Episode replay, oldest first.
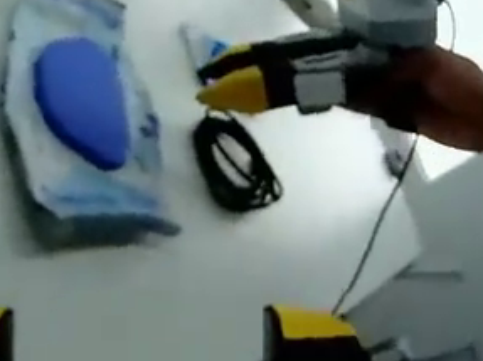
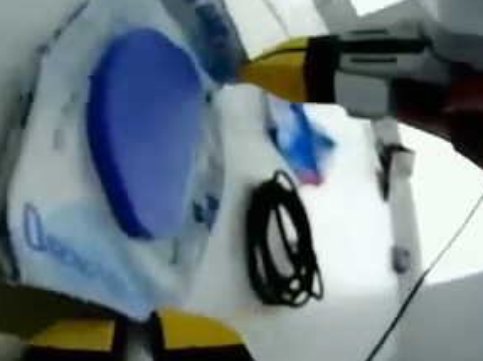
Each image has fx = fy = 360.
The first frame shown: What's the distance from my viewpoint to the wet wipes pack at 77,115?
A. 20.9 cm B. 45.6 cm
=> A
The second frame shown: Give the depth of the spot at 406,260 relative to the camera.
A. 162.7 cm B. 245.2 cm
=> A
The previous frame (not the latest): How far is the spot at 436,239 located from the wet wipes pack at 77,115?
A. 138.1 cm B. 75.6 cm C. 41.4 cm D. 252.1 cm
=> D
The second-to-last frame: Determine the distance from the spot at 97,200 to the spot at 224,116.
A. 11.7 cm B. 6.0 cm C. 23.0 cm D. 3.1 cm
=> C
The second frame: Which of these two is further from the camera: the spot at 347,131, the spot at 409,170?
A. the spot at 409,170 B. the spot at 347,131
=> A
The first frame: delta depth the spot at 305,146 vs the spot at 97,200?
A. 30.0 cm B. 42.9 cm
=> B
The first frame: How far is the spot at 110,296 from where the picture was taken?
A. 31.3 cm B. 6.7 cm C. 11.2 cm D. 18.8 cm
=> D
